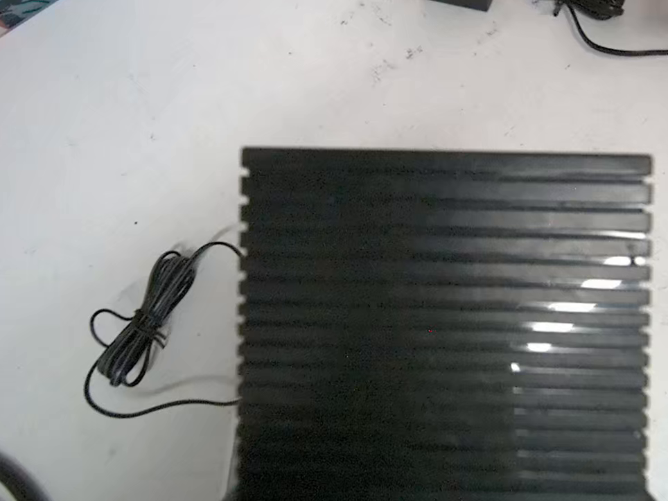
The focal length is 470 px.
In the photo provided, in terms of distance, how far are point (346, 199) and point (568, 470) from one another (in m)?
0.051

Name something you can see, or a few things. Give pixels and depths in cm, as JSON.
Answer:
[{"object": "ribbed black switch", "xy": [443, 319], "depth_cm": 6.9}]

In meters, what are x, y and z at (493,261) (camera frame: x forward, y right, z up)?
(0.067, 0.024, -0.002)

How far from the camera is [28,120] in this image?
36.5 centimetres

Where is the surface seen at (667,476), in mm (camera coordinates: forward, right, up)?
(172, 136, -87)

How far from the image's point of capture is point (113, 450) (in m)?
0.258

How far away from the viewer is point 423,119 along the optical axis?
0.268 meters

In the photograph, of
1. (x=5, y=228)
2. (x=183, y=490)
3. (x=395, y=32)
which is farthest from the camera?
(x=5, y=228)

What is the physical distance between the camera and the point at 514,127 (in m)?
0.247

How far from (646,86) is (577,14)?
64 millimetres

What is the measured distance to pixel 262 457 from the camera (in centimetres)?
7.7

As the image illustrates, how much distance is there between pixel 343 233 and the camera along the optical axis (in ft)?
0.238

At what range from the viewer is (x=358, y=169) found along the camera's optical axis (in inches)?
2.82

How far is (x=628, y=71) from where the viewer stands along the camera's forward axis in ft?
0.774

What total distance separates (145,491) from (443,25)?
28.7 centimetres

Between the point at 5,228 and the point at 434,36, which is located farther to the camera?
the point at 5,228

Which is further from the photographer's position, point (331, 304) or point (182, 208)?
point (182, 208)

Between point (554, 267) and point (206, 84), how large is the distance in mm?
306
